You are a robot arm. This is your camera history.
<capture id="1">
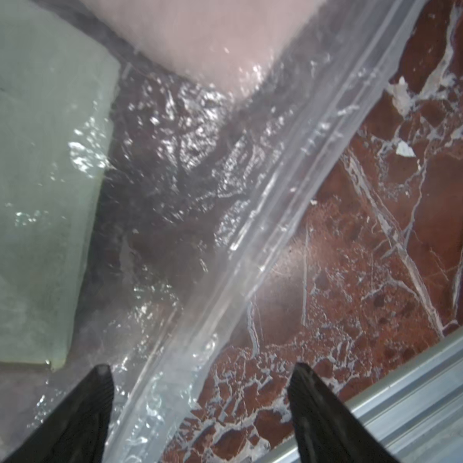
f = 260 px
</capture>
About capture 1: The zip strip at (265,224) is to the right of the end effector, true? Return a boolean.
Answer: True
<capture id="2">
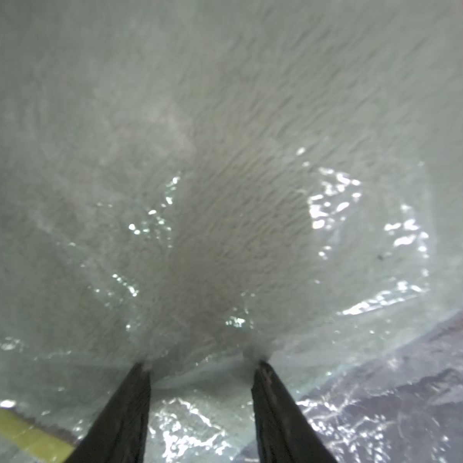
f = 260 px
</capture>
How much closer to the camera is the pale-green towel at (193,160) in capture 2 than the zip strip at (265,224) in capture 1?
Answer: 10.6 centimetres.
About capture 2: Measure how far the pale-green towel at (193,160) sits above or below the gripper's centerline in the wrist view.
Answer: Up by 7.4 centimetres.
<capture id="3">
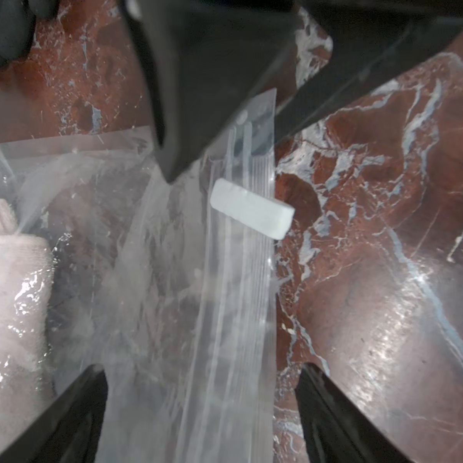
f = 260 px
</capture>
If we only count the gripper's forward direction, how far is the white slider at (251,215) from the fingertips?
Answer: 7.0 centimetres.
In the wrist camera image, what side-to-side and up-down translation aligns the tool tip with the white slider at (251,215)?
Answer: Right by 2.8 centimetres; up by 3.0 centimetres.
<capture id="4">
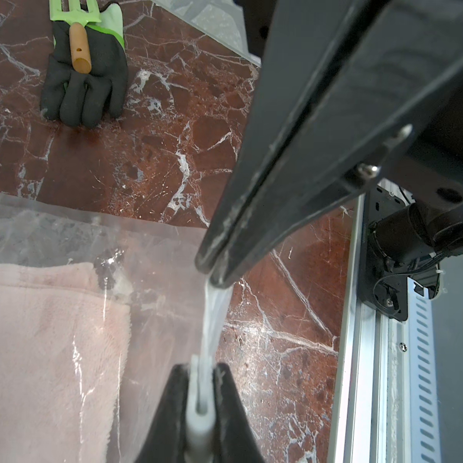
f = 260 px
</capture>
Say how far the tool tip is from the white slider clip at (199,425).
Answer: 2.8 centimetres.
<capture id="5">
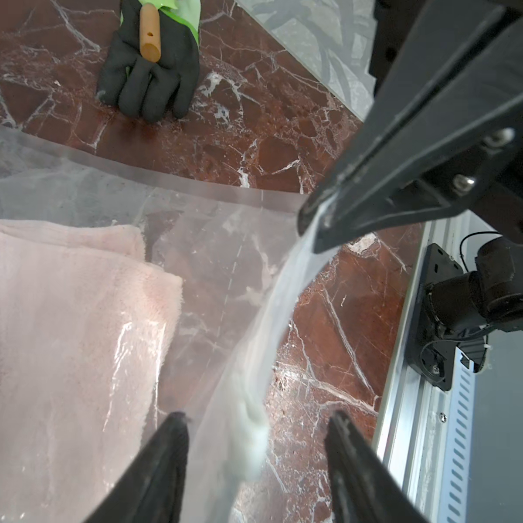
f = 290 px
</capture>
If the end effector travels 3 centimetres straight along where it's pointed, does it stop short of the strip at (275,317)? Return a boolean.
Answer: False
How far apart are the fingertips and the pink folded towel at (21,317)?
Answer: 16.5 centimetres.
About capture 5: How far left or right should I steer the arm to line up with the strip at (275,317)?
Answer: Right by 0.6 centimetres.
